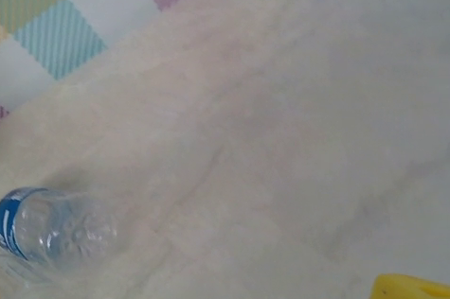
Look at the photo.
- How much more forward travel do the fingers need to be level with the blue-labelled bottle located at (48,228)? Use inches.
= 7.7
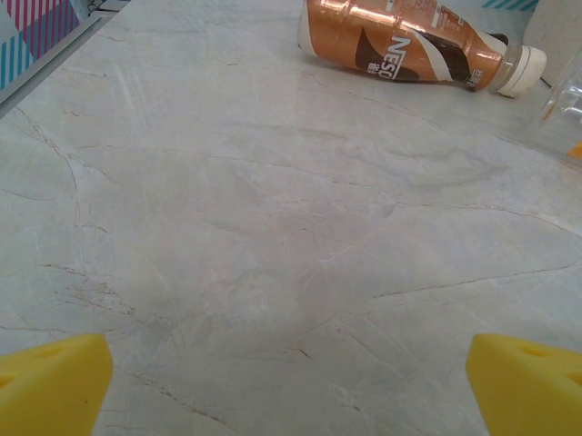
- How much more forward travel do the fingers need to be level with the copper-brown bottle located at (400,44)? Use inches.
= 7.2
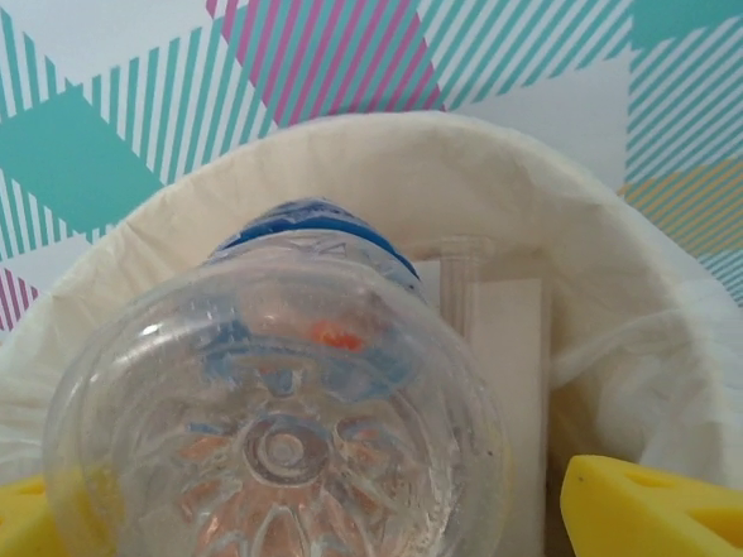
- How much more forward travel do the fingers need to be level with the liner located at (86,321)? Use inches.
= 5.8
